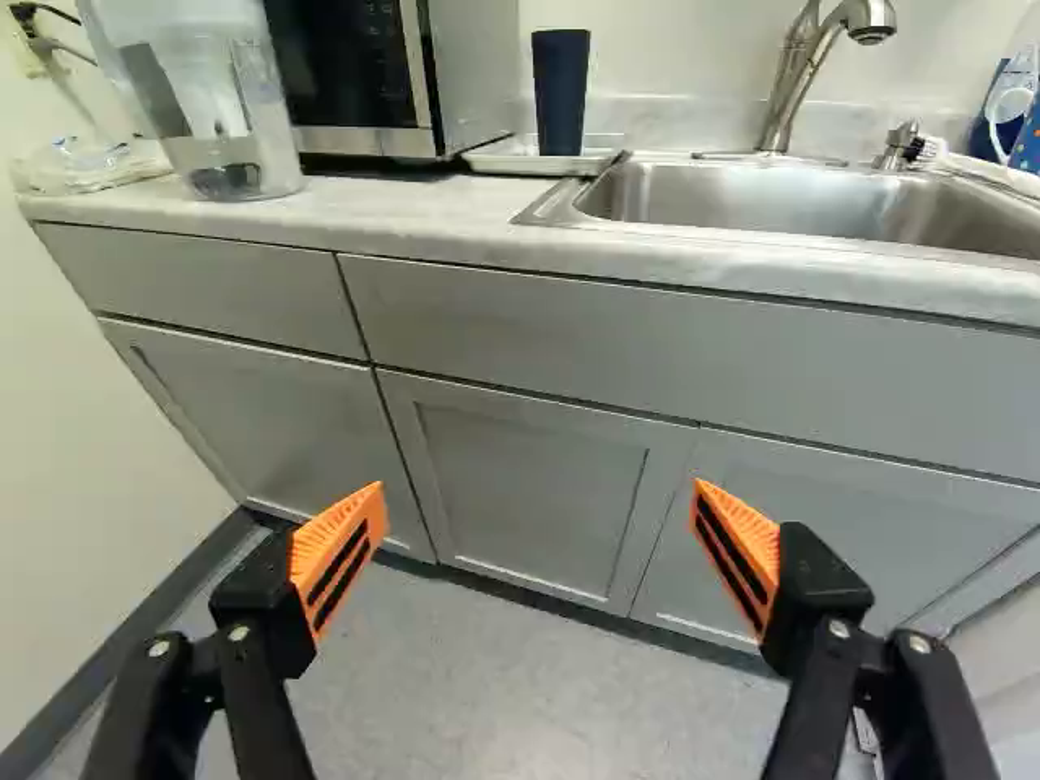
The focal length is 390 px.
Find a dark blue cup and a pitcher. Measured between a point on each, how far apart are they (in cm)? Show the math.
Dark blue cup: pixel (561, 91), depth ≈ 58.5 cm
Pitcher: pixel (246, 145), depth ≈ 46.9 cm
Offset across the image ≈ 42.5 cm
Depth offset = 58.5 - 46.9 = 11.6 cm
Straight-line distance = sqrt(offset across the image^2 + depth offset^2) = sqrt(42.5^2 + 11.6^2) = 44.1 cm
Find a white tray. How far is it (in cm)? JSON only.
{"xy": [491, 163], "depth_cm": 59.3}
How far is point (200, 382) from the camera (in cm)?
72.3
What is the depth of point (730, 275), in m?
0.343
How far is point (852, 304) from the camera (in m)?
0.335
